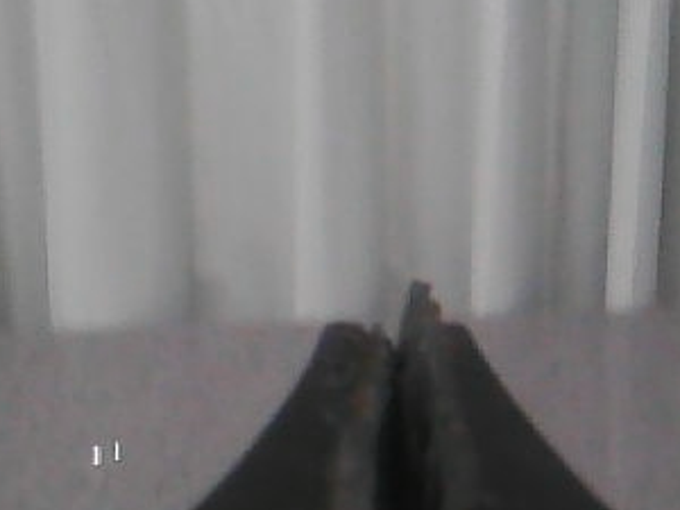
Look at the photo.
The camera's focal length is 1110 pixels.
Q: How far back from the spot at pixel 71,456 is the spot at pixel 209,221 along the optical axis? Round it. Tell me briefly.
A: 16 centimeters behind.
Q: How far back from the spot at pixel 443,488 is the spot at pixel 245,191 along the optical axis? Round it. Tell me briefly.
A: 73 centimeters behind.
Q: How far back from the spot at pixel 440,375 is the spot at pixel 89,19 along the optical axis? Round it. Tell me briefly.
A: 65 centimeters behind.
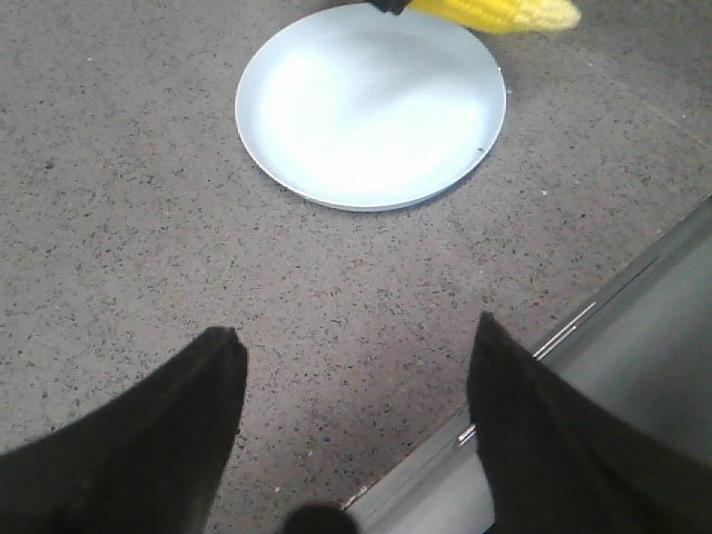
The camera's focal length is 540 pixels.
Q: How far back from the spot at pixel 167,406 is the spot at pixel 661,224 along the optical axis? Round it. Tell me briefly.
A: 25 centimeters behind.
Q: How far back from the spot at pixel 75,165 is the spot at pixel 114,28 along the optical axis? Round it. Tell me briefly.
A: 7 centimeters behind.
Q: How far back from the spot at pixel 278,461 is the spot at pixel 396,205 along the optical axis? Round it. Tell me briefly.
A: 5 centimeters behind.
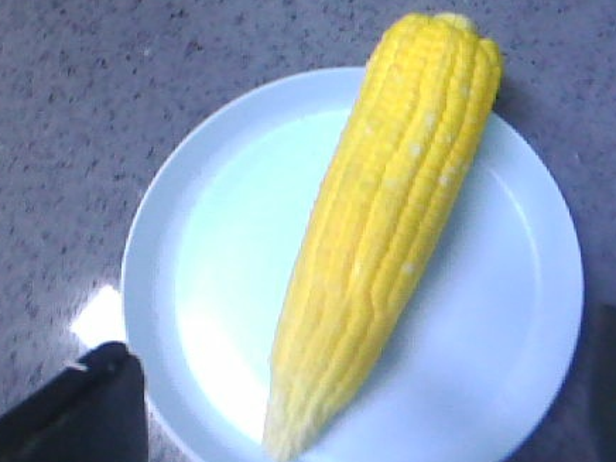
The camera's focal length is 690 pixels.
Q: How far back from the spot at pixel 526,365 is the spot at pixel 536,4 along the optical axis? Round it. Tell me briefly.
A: 4 centimeters behind.
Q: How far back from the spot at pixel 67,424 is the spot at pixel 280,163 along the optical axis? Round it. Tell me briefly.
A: 22 centimeters behind.
